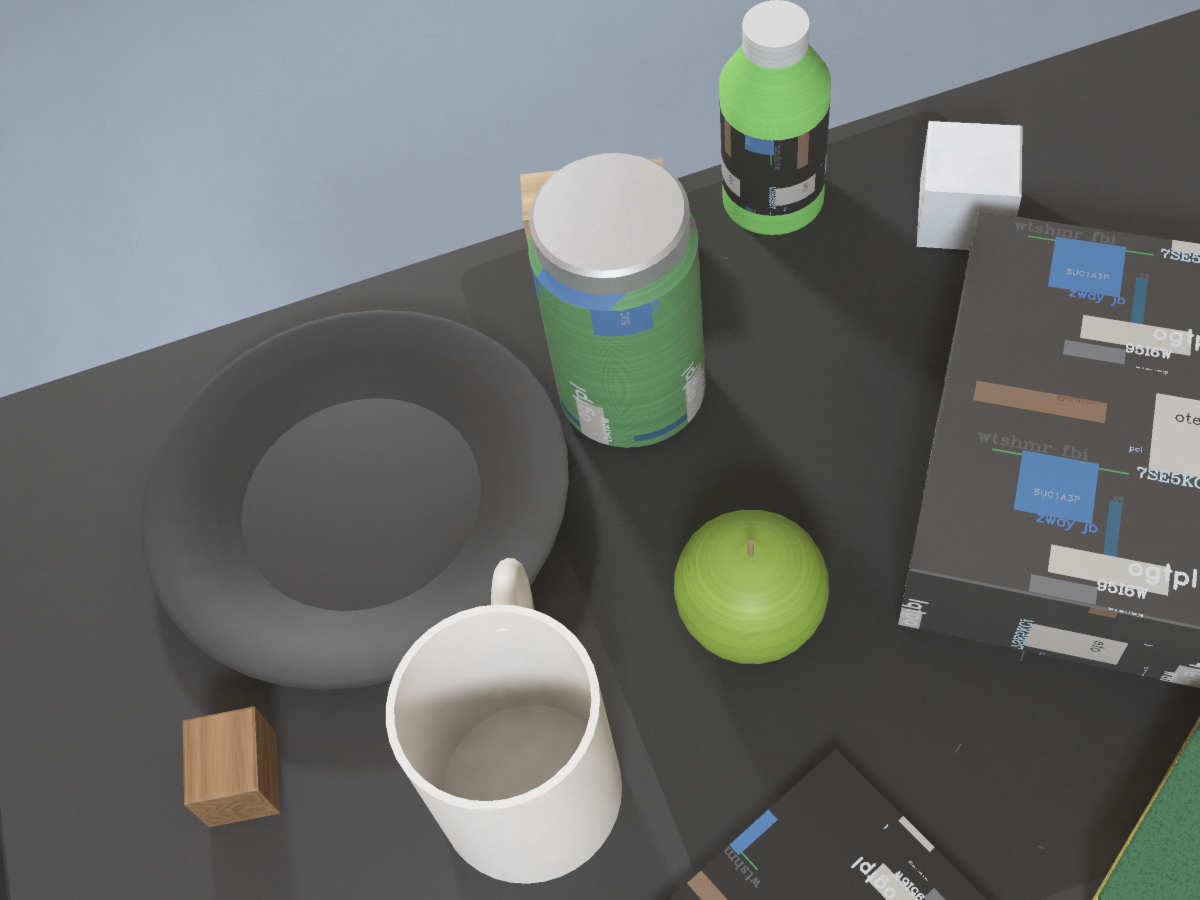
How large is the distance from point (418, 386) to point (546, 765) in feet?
0.66

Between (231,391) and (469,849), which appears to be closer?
(469,849)

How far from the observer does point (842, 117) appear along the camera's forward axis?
6.271 ft

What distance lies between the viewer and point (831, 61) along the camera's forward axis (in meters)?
1.97

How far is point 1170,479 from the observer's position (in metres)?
0.59

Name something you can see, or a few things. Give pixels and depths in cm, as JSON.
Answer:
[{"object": "block", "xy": [230, 767], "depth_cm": 58.3}, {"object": "mug", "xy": [507, 736], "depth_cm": 61.0}]

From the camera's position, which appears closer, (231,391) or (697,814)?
(697,814)

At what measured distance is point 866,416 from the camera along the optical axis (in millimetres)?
678

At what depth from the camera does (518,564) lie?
0.57 m

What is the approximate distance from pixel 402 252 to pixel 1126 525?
139.6 centimetres

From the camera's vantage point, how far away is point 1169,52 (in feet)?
2.55

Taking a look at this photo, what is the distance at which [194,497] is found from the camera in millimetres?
675

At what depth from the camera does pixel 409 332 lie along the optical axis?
0.71m

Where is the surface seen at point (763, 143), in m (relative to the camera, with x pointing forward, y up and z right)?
(0.682, 0.145, 0.077)

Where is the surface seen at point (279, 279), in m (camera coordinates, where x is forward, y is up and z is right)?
(1.859, 0.219, -0.413)

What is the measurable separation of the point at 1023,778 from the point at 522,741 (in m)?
0.21

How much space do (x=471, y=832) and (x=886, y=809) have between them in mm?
167

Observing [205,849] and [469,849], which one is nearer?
[469,849]
